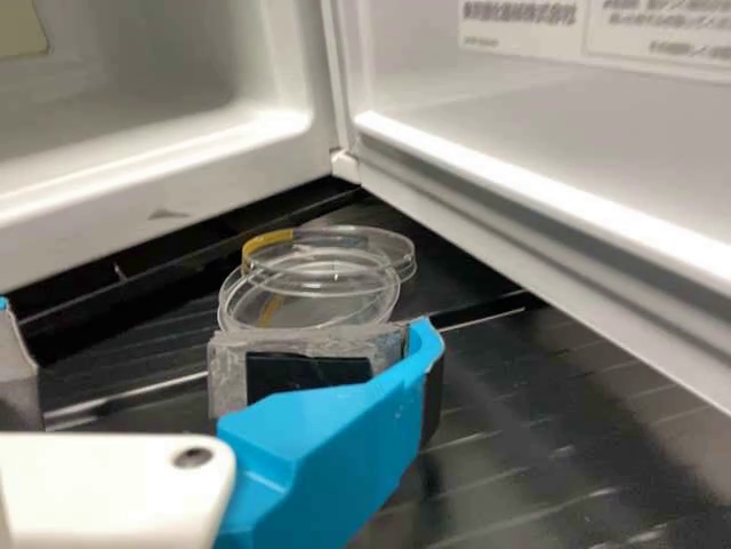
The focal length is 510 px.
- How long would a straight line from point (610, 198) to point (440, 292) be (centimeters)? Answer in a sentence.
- In the real scene, point (610, 198) and point (440, 292) are separated by 13.8 centimeters, point to point.
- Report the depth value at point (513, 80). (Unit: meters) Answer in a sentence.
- The range from the camera to point (513, 80) is 0.175 meters.
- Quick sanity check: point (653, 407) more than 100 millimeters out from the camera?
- Yes
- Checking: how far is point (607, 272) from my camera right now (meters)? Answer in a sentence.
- In camera coordinates, point (607, 272) has a depth of 0.160 meters.
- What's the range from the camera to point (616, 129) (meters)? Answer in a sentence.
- Point (616, 129) sits 0.144 meters from the camera.
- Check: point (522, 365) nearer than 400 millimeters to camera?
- Yes
